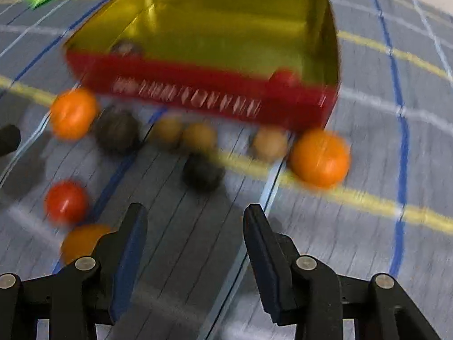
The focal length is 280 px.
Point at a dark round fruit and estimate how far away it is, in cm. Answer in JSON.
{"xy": [202, 175], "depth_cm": 17.1}
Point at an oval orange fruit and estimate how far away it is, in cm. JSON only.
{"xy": [80, 241], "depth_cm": 13.8}
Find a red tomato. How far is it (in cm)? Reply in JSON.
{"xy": [65, 201], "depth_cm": 16.0}
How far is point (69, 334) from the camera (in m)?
0.05
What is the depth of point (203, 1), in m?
0.32
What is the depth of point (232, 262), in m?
0.15
